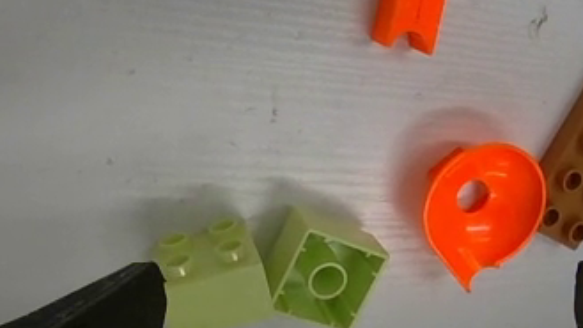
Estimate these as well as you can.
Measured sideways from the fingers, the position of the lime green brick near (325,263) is 16 millimetres to the left.
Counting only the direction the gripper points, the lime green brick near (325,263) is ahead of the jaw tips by 45 millimetres.
